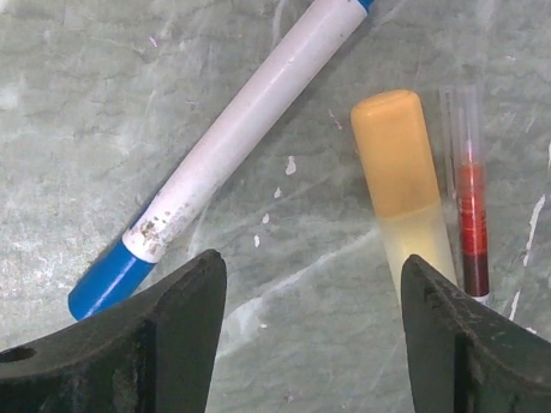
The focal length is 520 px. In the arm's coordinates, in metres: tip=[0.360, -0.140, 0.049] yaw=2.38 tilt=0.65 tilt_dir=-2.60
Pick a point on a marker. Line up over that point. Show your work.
Marker: pixel (333, 17)
Where the gripper would land: (294, 217)
Gap right in the picture ~ 0.010 m
Gap up in the picture ~ 0.068 m
Picture right, in the arm's axes = (cos(yaw), sin(yaw)) = (cos(2.38), sin(2.38)) = (-0.724, 0.690)
Picture up, in the arm's axes = (-sin(yaw), cos(yaw)) = (-0.690, -0.724)
Move = gap right * picture right + gap up * picture up = 0.010 * (-0.724, 0.690) + 0.068 * (-0.690, -0.724) = (-0.054, -0.042) m
Target = tip + move = (0.360, -0.140) + (-0.054, -0.042) = (0.306, -0.182) m
Length of the move = sqrt((-0.054)**2 + (-0.042)**2) = 0.068 m
Already lined up (within 0.02 m)? 0.068 >= 0.02, so no
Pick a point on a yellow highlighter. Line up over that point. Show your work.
Yellow highlighter: pixel (389, 127)
Where the gripper would land: (294, 217)
Gap right in the picture ~ 0.029 m
Gap up in the picture ~ 0.035 m
Picture right, in the arm's axes = (cos(yaw), sin(yaw)) = (cos(2.38), sin(2.38)) = (-0.724, 0.690)
Picture up, in the arm's axes = (-sin(yaw), cos(yaw)) = (-0.690, -0.724)
Move = gap right * picture right + gap up * picture up = 0.029 * (-0.724, 0.690) + 0.035 * (-0.690, -0.724) = (-0.045, -0.005) m
Target = tip + move = (0.360, -0.140) + (-0.045, -0.005) = (0.315, -0.145) m
Length of the move = sqrt((-0.045)**2 + (-0.005)**2) = 0.045 m
Already lined up (within 0.02 m)? 0.045 >= 0.02, so no
